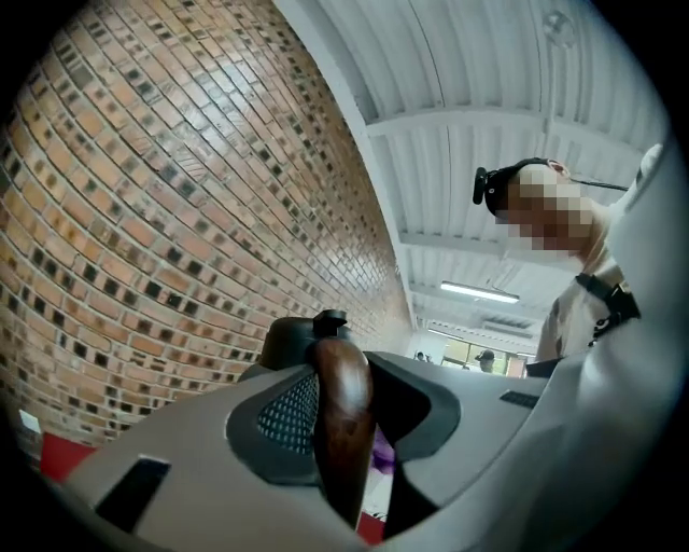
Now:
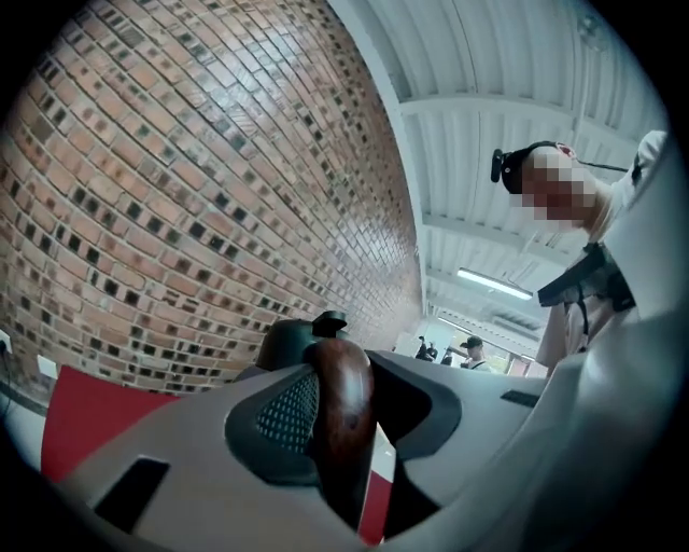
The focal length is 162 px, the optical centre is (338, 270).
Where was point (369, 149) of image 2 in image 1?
[336, 177]
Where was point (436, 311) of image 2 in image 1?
[425, 323]
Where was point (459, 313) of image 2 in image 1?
[448, 322]
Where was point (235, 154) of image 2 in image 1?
[184, 203]
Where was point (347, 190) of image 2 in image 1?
[314, 224]
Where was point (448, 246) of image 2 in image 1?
[428, 261]
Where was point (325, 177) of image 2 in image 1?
[288, 214]
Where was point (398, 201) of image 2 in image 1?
[372, 225]
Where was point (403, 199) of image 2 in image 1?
[377, 223]
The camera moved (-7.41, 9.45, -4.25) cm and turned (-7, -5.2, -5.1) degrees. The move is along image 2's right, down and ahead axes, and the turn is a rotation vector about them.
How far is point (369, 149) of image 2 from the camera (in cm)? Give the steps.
In image 1: (336, 177)
Lens distortion: too large to triangulate
Estimated depth ≈ 86.2 cm
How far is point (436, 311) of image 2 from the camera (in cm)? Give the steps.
In image 1: (425, 323)
Lens distortion: too large to triangulate
Estimated depth ≈ 520.0 cm
